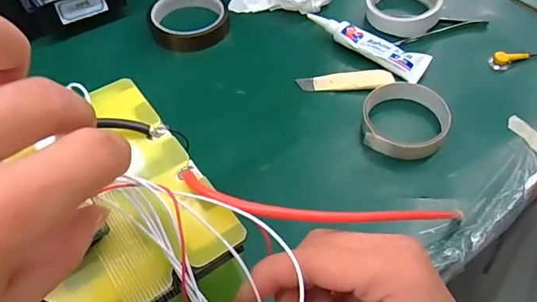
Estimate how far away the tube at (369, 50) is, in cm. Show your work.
Edges: (307, 16), (429, 66)
Real size ≈ 14.8 cm
Apparent size = sqrt((429 - 307)^2 + (66 - 16)^2) = 132 px
Focal length ≈ 450 px
Distance = focal length * real size / apparent size = 450 * 14.8 / 132 = 50.5 cm
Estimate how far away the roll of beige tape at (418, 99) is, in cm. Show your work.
Edges: (361, 120), (451, 120)
Real size ≈ 8.8 cm
Apparent size = 451 - 361 = 90 px
Distance = focal length * real size / apparent size = 450 * 8.8 / 90 = 44.0 cm
